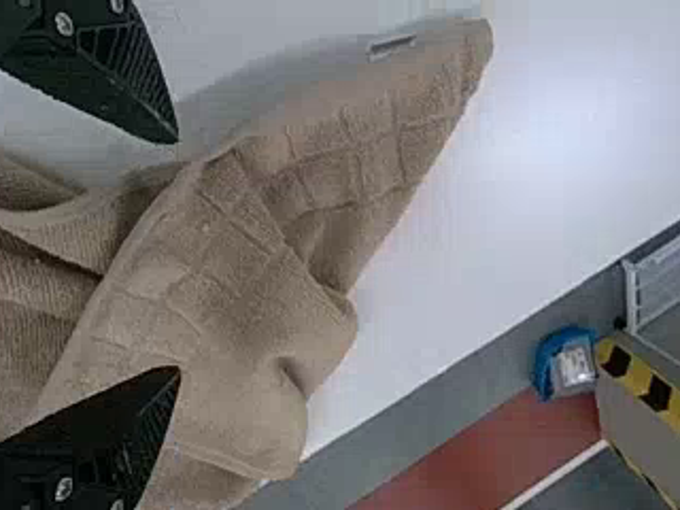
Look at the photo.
nearer the camera, the point at x=549, y=285 or the point at x=222, y=377:
the point at x=222, y=377
nearer the camera, the point at x=568, y=86 or the point at x=260, y=183:
the point at x=260, y=183
the point at x=287, y=77 depth:
223mm
farther-by the point at x=566, y=326 vs the point at x=58, y=266:
1585mm
the point at x=549, y=285 to the point at x=260, y=183 straight line:
250mm
